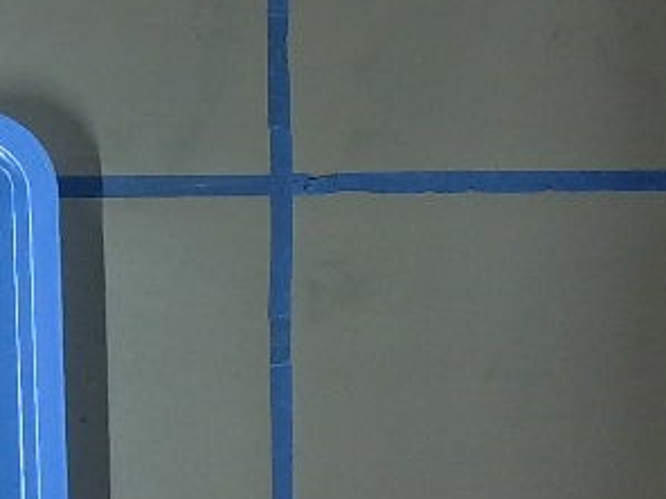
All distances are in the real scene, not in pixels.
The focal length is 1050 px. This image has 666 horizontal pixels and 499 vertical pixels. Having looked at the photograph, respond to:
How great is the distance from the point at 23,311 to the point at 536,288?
234mm

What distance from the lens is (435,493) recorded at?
0.506 meters

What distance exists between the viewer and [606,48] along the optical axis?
18.85 inches

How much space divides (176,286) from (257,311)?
0.128ft

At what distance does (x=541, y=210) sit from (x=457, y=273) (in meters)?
0.047

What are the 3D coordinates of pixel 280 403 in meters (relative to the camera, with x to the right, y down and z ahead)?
(-0.025, 0.071, 0.492)

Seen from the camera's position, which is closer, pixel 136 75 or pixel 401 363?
pixel 136 75

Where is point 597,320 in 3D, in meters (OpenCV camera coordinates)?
(0.121, 0.032, 0.499)

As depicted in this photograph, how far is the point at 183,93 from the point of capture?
0.465 meters

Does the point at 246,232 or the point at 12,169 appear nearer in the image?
the point at 12,169

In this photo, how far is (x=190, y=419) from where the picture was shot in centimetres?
48.9

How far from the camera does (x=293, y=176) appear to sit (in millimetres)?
476

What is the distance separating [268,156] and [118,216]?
0.074 meters

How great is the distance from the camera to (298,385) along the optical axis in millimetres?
492

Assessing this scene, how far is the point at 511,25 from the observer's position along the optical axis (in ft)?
1.553

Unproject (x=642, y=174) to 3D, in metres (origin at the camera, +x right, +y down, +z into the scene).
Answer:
(0.140, -0.035, 0.490)

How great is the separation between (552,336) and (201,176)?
0.178m

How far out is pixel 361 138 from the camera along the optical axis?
1.560 ft

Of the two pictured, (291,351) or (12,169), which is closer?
(12,169)

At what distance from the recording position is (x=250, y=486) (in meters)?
0.497

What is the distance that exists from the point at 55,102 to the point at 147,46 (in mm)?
49
